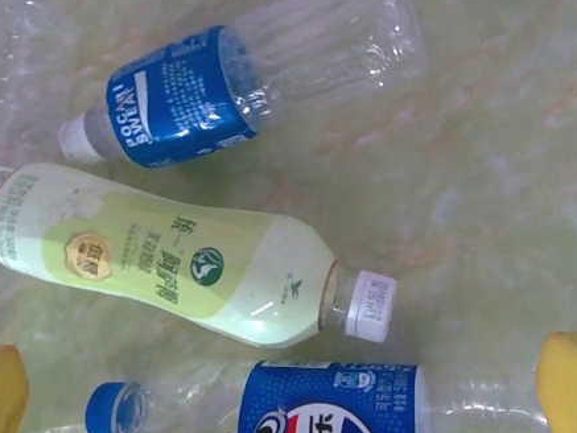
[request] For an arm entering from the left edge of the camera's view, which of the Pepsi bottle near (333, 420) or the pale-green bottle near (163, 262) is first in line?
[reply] The pale-green bottle
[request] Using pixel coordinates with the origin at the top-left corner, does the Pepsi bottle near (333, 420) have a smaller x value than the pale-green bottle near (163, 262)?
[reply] No
